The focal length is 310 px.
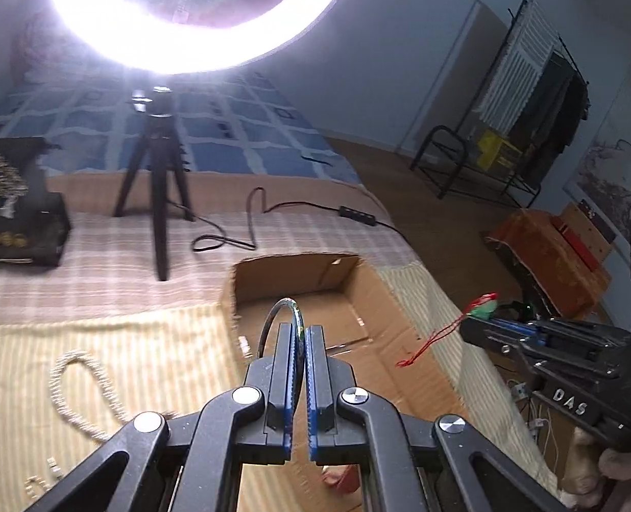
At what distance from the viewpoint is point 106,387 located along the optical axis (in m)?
0.208

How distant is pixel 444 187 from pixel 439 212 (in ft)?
0.751

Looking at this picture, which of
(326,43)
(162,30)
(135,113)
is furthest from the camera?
(326,43)

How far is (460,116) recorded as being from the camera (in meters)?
2.083

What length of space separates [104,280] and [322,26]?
5.368ft

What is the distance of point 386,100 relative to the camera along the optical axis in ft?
5.973

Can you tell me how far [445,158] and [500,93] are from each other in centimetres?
82.2

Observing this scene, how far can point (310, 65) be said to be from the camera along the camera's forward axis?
4.888 feet

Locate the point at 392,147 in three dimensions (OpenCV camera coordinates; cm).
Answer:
(56.3, -77.6, 212.6)

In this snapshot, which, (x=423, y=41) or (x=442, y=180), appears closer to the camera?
(x=423, y=41)

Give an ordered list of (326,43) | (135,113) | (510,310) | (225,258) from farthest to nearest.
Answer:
(326,43)
(510,310)
(135,113)
(225,258)

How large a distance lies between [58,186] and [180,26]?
12.49 inches

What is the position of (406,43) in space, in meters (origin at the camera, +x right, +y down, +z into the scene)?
(0.568, -1.281, 1.530)

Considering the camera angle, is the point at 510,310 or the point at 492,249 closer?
the point at 510,310

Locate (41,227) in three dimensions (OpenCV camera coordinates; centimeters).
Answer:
(-27.2, -2.9, 22.5)

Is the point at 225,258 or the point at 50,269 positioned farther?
the point at 225,258

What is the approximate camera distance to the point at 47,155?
15.24 inches

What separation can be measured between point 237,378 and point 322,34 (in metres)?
1.693

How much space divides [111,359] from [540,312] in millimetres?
1762

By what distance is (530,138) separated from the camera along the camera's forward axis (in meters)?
1.803

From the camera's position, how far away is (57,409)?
173 mm

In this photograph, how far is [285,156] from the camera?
67.8cm

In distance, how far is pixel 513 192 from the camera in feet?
9.163
